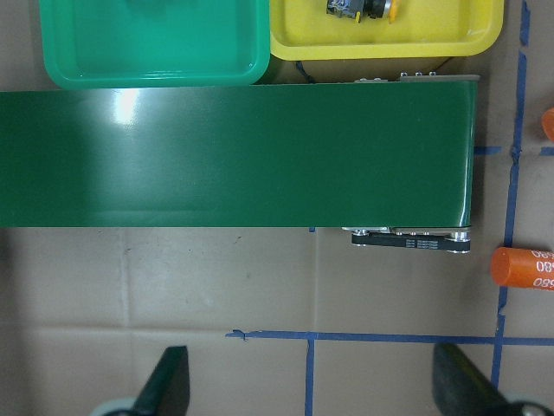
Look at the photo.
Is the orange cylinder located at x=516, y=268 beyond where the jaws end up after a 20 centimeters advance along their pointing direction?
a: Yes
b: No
a
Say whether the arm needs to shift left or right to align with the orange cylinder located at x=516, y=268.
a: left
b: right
b
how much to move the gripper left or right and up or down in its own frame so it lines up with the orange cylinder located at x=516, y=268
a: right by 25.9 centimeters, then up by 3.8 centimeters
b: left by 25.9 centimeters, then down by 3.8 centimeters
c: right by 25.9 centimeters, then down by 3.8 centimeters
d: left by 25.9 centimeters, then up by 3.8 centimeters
c
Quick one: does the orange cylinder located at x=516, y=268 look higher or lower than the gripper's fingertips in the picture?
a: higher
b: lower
a
